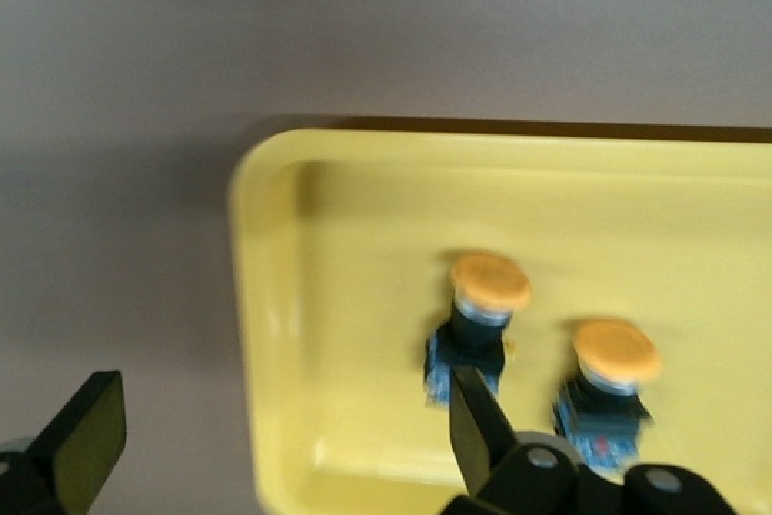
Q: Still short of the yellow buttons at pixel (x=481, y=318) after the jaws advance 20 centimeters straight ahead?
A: nope
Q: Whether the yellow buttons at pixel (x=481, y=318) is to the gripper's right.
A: yep
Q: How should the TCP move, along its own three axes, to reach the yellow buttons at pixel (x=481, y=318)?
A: right by 8.9 centimeters, down by 2.1 centimeters, forward by 10.3 centimeters
